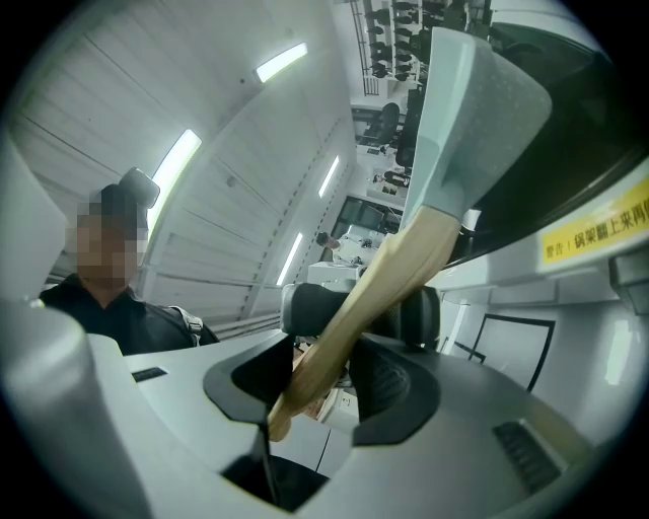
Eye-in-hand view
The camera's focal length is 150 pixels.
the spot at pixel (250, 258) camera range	2.9 m
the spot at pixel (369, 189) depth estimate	4.7 m
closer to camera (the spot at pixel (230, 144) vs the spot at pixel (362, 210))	the spot at pixel (230, 144)
